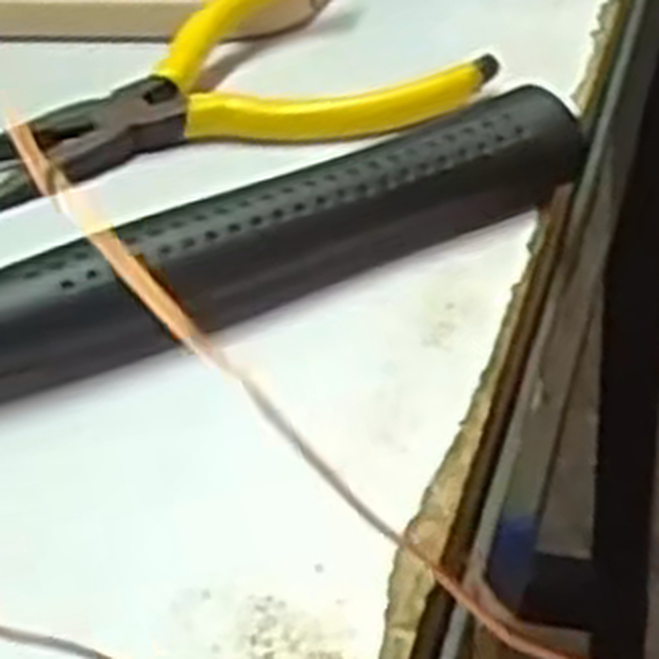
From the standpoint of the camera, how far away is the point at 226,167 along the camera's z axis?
0.305 metres

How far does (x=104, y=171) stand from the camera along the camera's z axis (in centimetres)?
30.1

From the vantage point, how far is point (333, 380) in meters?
0.236

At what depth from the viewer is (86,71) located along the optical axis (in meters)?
0.364

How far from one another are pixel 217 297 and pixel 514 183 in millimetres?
65

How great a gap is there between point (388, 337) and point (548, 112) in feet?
0.215

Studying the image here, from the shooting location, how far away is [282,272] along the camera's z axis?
248 mm

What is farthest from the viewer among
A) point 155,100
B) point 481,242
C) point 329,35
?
point 329,35

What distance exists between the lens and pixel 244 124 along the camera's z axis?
303mm

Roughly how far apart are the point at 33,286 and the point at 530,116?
10.5cm

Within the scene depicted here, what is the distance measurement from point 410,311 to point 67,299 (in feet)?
0.197

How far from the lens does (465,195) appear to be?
0.263 meters

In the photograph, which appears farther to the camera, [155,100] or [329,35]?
[329,35]

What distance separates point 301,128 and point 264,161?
0.036 ft

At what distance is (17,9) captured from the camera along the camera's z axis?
14.16 inches

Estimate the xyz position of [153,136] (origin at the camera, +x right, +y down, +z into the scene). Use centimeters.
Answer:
(-3.9, -4.3, 30.4)

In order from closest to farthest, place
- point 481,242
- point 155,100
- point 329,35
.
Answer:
point 481,242 → point 155,100 → point 329,35

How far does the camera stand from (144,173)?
0.303 meters

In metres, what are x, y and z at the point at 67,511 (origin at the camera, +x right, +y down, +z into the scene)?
(-0.041, 0.029, 0.220)

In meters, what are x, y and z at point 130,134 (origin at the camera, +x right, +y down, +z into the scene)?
(-0.043, -0.043, 0.302)

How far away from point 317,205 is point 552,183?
54 millimetres
